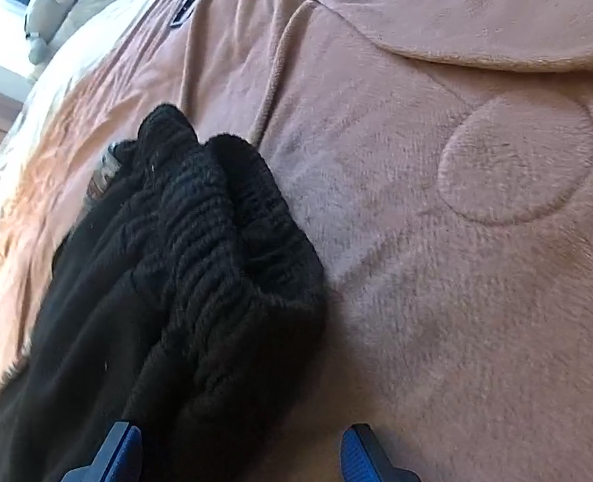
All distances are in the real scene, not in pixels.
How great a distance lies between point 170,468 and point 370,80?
0.16 m

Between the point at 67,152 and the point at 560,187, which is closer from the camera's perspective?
the point at 560,187

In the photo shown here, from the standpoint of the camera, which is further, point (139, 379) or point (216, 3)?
point (216, 3)

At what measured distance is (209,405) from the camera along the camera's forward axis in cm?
10.8

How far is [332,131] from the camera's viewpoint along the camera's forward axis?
0.17 metres

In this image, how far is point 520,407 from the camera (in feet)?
0.27

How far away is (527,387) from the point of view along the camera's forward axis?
8.3 cm

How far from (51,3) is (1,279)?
1093 millimetres

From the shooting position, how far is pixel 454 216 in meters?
0.12

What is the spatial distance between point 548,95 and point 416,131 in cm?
4.8

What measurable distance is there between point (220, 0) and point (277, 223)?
0.956 feet

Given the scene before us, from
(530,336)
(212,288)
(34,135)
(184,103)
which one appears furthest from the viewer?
(34,135)

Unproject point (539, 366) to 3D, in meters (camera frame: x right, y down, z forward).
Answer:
(0.056, 0.025, 0.084)

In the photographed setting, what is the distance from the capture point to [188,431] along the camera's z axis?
11.0cm

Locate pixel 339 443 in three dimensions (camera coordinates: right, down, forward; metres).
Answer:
(0.013, 0.055, 0.109)

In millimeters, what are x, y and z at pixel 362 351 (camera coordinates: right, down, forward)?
(19, 31, 118)

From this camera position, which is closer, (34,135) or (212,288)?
(212,288)

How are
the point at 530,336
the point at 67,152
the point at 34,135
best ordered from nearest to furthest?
the point at 530,336, the point at 67,152, the point at 34,135

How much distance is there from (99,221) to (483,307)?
155 mm

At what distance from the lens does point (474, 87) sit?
0.13 metres

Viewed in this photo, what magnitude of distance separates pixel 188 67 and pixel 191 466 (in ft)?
1.02

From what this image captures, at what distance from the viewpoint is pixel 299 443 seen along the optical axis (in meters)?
0.12

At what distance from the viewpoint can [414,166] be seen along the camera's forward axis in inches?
5.28
